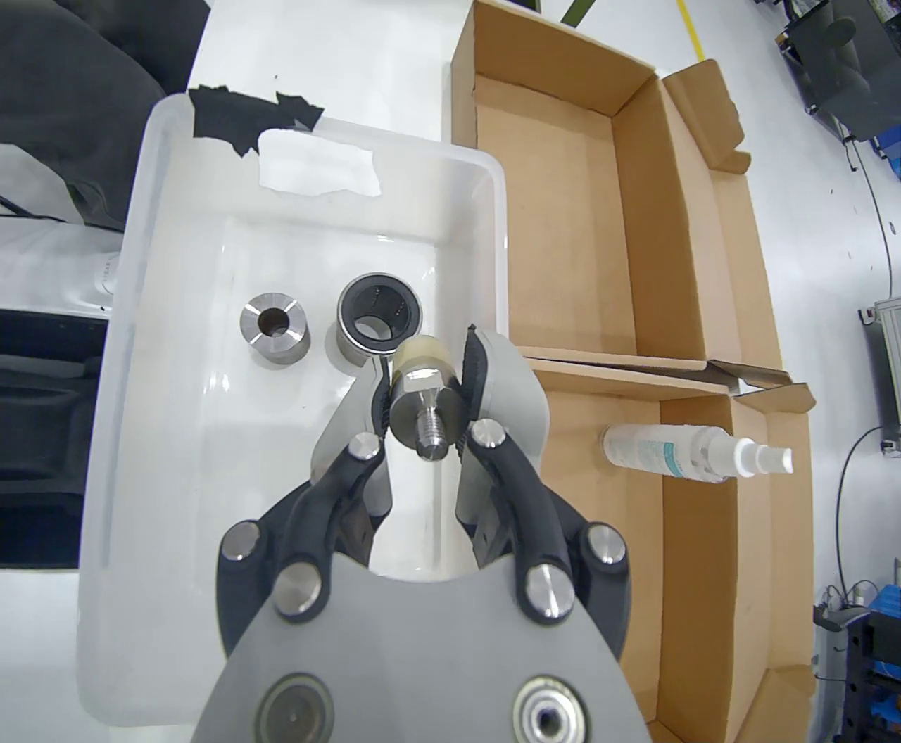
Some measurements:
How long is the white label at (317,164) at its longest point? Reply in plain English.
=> 72 mm.
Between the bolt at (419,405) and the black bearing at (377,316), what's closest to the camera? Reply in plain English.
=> The bolt is nearer the lens.
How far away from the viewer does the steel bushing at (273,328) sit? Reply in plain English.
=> Approximately 216 mm.
